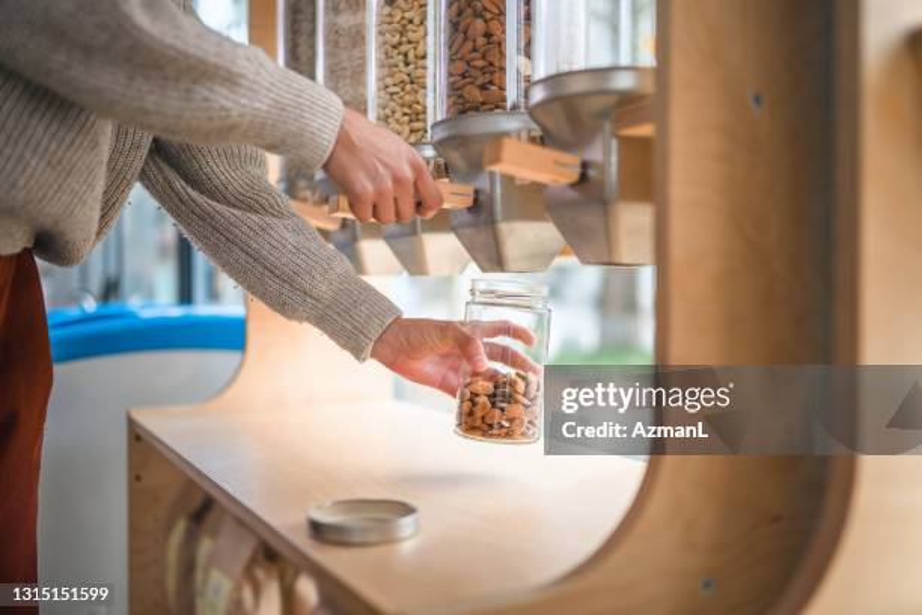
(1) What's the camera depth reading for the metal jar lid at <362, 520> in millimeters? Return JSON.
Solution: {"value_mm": 1054}
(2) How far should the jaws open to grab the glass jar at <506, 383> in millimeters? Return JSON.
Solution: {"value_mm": 72}
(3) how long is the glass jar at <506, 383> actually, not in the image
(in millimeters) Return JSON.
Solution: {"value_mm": 151}
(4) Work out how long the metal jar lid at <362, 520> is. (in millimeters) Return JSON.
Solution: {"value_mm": 88}
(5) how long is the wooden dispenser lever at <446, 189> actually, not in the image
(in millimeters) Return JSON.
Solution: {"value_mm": 129}
